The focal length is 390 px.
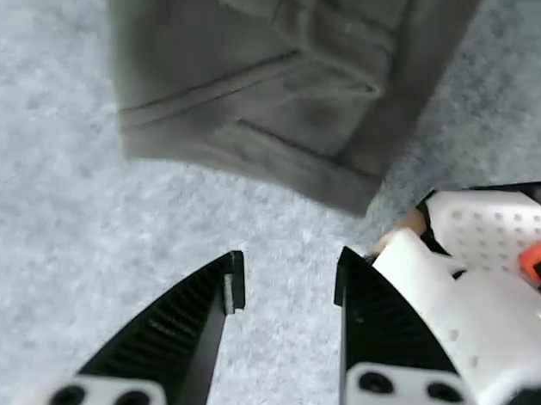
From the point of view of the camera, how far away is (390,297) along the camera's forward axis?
10.7 cm

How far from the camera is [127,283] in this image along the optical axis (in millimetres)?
203

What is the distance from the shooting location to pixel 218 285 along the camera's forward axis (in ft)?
0.382

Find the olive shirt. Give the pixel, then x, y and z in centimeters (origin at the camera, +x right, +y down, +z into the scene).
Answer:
[278,83], at (0.3, -5.2, 17.0)

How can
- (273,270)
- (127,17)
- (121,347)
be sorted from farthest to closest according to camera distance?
(273,270) > (127,17) > (121,347)

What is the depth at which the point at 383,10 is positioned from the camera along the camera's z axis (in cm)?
16.3

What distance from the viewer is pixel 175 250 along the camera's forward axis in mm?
198

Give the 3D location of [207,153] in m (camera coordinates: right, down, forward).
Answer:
(-0.029, -0.023, 0.180)

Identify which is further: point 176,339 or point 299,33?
point 299,33

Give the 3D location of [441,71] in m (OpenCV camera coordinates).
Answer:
(0.076, -0.058, 0.176)

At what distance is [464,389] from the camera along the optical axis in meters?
0.074

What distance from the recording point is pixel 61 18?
151 mm

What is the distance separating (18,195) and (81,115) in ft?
0.163

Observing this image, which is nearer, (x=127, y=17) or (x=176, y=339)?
(x=176, y=339)

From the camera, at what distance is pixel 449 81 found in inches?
7.01

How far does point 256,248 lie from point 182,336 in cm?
11.2

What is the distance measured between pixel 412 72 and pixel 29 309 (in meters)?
0.222

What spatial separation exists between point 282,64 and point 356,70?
33 mm
